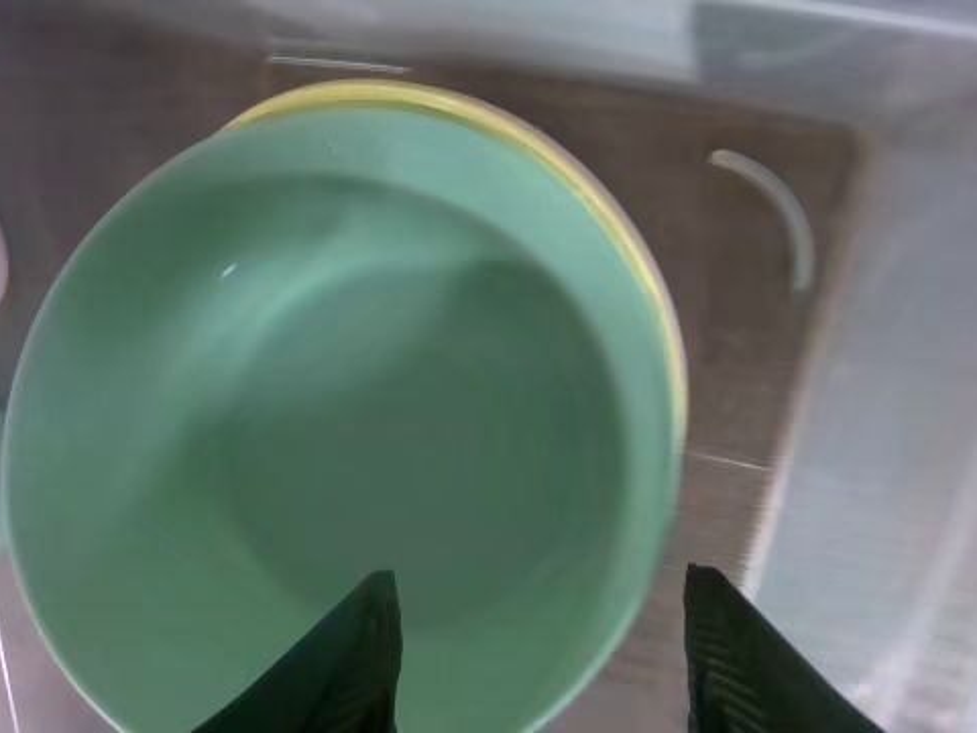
**Determine if the container @ (933, 393) is positioned left of the end effector. Format: JSON**
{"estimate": false}

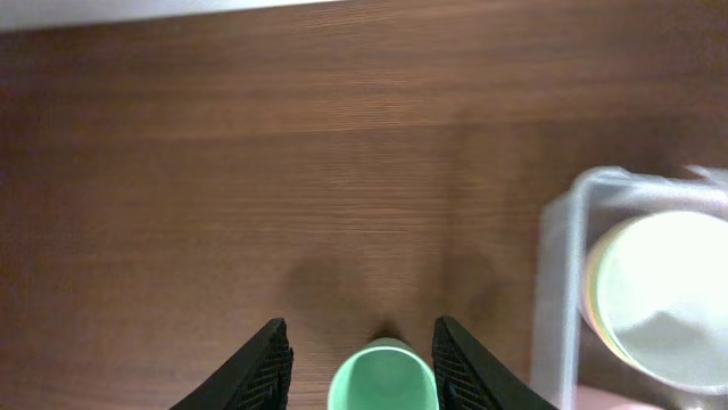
**Determine if the green cup @ (385, 377) is positioned left of the end effector. Format: JSON**
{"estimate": false}

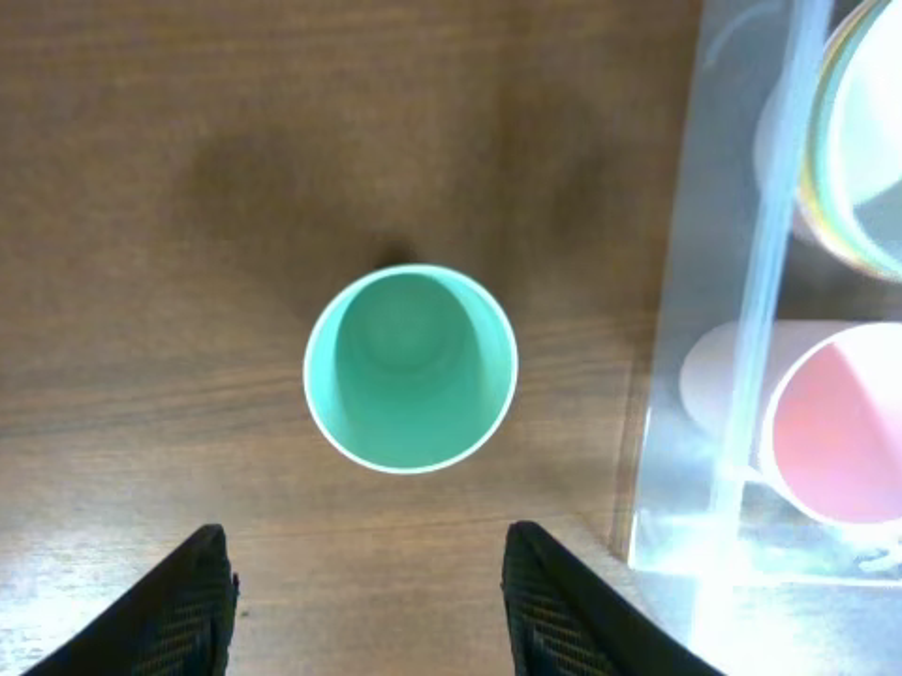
**Determine if the pink cup @ (867, 391) is positioned left of the end effector. Format: JSON**
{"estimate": false}

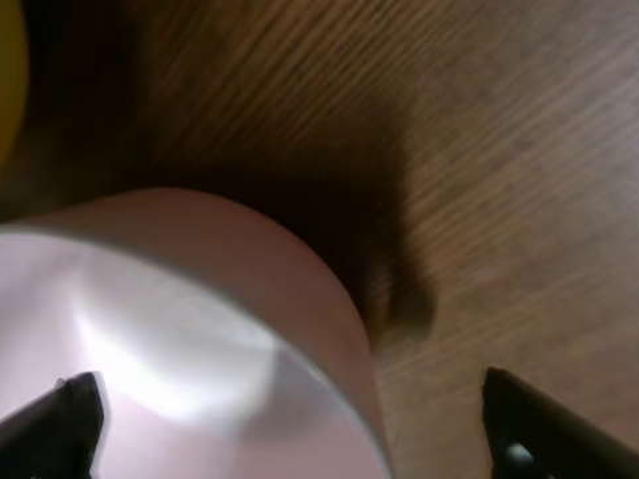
**Determine if the pink bowl @ (155, 288) is positioned left of the end effector. Format: JSON**
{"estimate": true}

